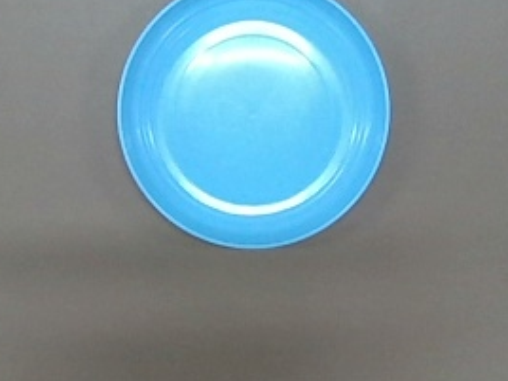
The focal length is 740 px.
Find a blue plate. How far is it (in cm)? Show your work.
Location: (254, 103)
Endpoints: (118, 111), (389, 111)
Span in the image = 389 − 118 = 271 px
Physical span ≈ 19.7 cm
Depth = focal length × physical span / span in the image = 740 × 19.7 / 271 = 53.8 cm
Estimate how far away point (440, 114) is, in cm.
55.7
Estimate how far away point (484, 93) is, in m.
0.55
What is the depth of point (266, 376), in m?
0.59
